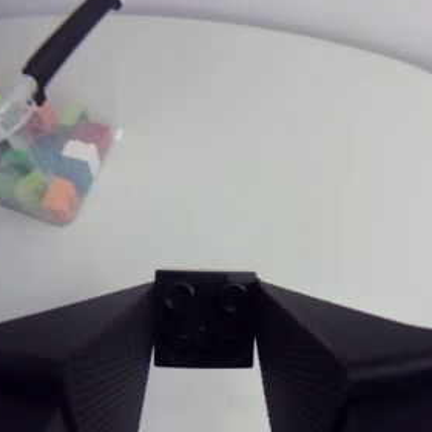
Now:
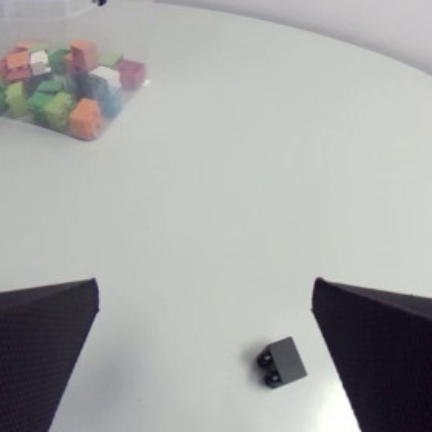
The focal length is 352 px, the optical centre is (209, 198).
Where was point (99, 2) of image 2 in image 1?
[37, 102]
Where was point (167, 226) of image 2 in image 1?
hidden
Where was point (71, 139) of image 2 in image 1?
[46, 224]
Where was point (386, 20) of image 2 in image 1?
[384, 17]
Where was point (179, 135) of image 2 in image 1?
[165, 206]
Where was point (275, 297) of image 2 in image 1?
hidden
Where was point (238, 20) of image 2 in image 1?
[215, 29]
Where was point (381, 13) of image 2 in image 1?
[378, 9]
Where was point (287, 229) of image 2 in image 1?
hidden
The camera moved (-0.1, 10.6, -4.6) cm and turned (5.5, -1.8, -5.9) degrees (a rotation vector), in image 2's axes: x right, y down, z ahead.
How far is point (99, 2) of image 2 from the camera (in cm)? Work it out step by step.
In image 1: (37, 102)
Lens distortion: too large to triangulate
Depth by eye: about 23.8 cm
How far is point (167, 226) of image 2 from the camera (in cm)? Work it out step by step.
In image 1: hidden, so can't triangulate
Depth by eye: about 31.4 cm
